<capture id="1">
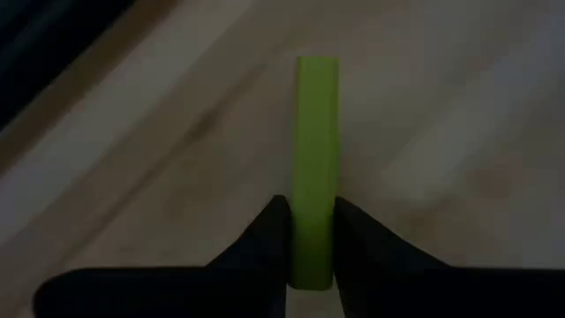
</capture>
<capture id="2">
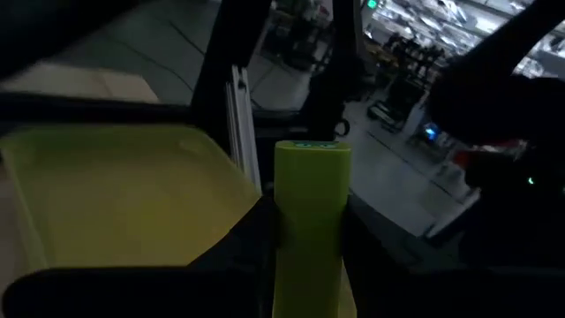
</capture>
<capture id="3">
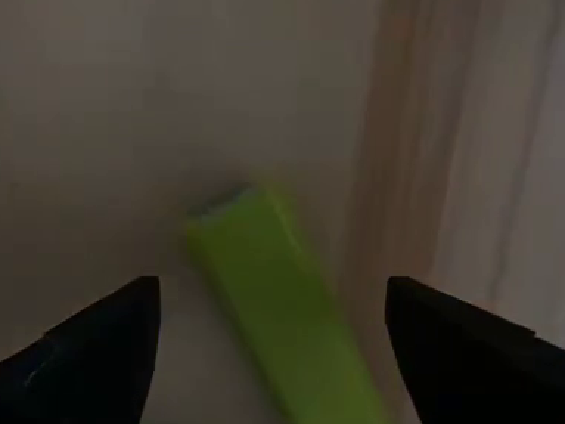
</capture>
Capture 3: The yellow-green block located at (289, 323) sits 111mm from the camera.
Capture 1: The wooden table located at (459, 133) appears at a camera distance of 117mm.
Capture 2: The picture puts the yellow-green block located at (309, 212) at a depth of 93mm.
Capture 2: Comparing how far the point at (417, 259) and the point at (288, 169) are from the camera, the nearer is the point at (417, 259).
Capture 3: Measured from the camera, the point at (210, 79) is 110mm away.
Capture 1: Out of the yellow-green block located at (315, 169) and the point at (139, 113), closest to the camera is the yellow-green block located at (315, 169).
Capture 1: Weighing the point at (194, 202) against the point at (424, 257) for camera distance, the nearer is the point at (424, 257).
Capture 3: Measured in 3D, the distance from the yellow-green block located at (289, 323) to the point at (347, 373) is 20mm.
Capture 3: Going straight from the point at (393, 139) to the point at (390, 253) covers 30mm.
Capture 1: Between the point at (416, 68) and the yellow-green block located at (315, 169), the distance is 69mm.
